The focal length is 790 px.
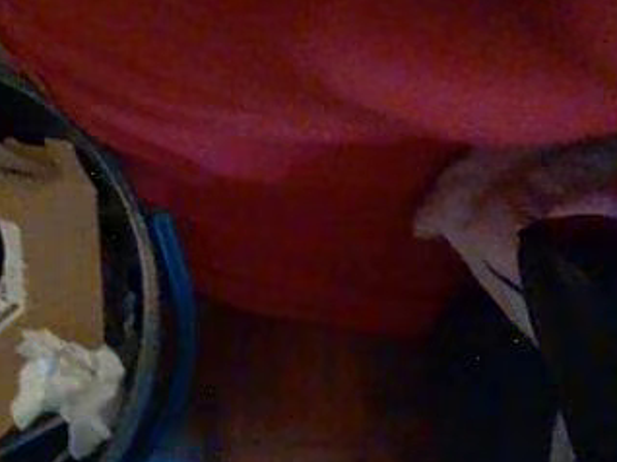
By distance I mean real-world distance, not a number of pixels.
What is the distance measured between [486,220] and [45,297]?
0.975 feet

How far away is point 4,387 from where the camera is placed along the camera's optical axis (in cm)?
47.2

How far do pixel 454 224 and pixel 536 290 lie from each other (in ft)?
0.892

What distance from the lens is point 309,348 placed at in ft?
2.200

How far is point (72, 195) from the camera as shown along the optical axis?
1.549 feet

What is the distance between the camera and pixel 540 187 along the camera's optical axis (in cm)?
33.2

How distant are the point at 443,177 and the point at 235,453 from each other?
0.366 meters

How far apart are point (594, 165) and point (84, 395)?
0.966 feet

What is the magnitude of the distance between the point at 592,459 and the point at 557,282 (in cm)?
2.0

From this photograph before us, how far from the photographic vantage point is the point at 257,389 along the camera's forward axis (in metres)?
0.663

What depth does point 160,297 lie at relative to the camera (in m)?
0.403

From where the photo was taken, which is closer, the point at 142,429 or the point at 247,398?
the point at 142,429

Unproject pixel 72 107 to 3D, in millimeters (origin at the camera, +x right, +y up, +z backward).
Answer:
(-103, 54, -331)

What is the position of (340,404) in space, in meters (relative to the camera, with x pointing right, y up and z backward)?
(0.025, -0.145, -0.668)

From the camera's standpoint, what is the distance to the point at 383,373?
67.5 centimetres

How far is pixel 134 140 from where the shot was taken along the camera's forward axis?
361 millimetres

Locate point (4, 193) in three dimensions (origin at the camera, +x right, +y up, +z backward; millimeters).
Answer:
(-206, 25, -510)

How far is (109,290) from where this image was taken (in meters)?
0.485

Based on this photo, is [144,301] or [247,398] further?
[247,398]

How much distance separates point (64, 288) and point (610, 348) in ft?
1.480
